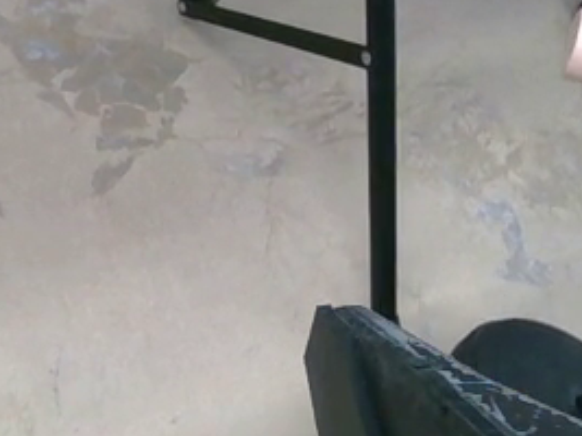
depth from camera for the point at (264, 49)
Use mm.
589 mm

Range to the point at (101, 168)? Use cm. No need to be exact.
50 cm

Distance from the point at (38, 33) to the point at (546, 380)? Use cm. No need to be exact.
32 cm

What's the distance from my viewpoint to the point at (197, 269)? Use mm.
493 mm

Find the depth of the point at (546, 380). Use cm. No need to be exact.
46 cm

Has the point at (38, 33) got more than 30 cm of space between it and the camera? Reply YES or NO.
YES

